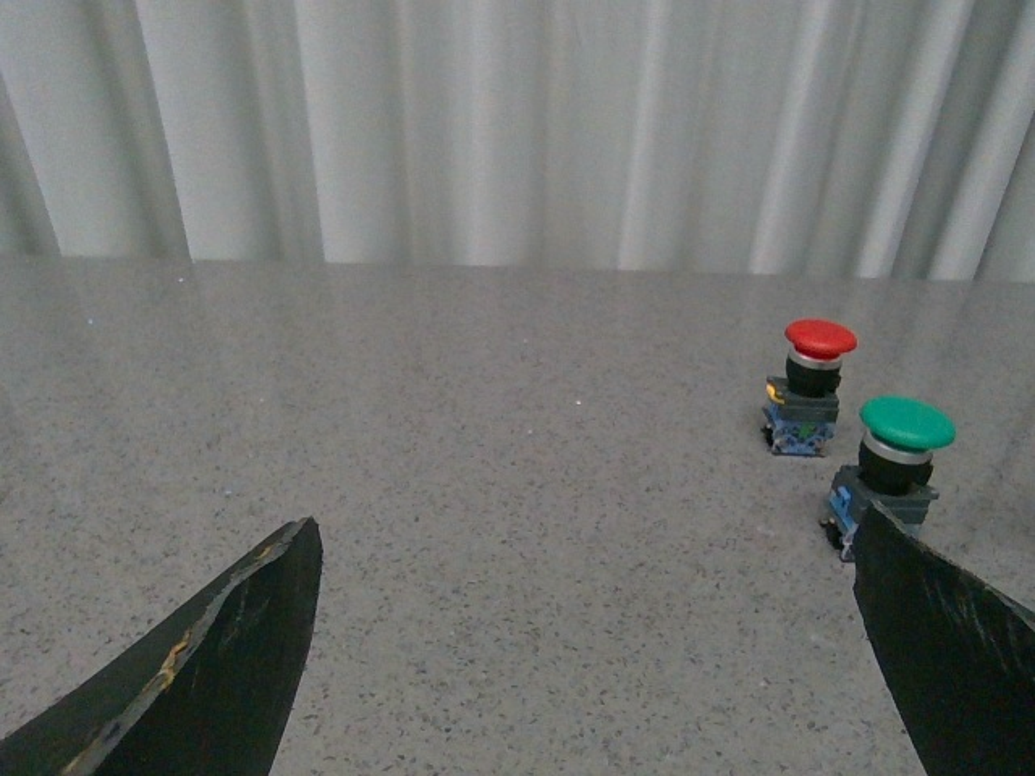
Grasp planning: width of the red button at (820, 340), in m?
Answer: approx. 0.035 meters
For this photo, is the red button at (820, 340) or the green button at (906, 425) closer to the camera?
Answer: the green button
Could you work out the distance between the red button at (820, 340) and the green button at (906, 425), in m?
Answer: approx. 0.088 meters
